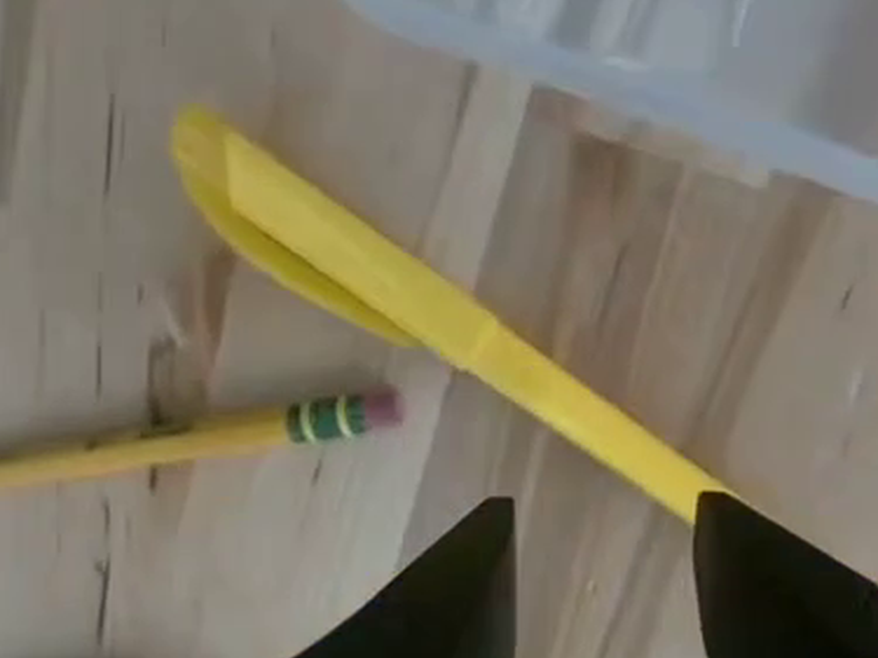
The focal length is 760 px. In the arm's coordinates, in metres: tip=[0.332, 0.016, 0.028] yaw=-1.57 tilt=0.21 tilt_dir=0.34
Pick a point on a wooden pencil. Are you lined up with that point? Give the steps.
Wooden pencil: at (71, 460)
Going straight down, the gripper lands at: (598, 470)
Gap right in the picture ≈ -0.102 m
Gap up in the picture ≈ -0.001 m
Picture right, in the arm's axes = (cos(yaw), sin(yaw)) = (cos(-1.57), sin(-1.57)) = (0.001, -1.000)
Picture up, in the arm's axes = (-sin(yaw), cos(yaw)) = (1.000, 0.001)
Move = gap right · picture right + gap up · picture up = -0.102 · (0.001, -1.000) + (-0.001) · (1.000, 0.001) = (-0.001, 0.102) m
New position = tip + move = (0.332, 0.016) + (-0.001, 0.102) = (0.331, 0.118) m
Distance to move = √((-0.001)² + 0.102²) = 0.102 m
Lined up (within 0.02 m)? 0.102 ≥ 0.02, so no
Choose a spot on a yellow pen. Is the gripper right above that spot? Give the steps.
Yellow pen: at (399, 289)
Going straight down, the gripper lands at: (598, 470)
Gap right in the picture ≈ -0.035 m
Gap up in the picture ≈ 0.032 m
Picture right, in the arm's axes = (cos(yaw), sin(yaw)) = (cos(-1.57), sin(-1.57)) = (0.001, -1.000)
Picture up, in the arm's axes = (-sin(yaw), cos(yaw)) = (1.000, 0.001)
Move = gap right · picture right + gap up · picture up = -0.035 · (0.001, -1.000) + 0.032 · (1.000, 0.001) = (0.032, 0.035) m
New position = tip + move = (0.332, 0.016) + (0.032, 0.035) = (0.364, 0.051) m
Distance to move = √(0.032² + 0.035²) = 0.047 m
Lined up (within 0.02 m)? 0.047 ≥ 0.02, so no
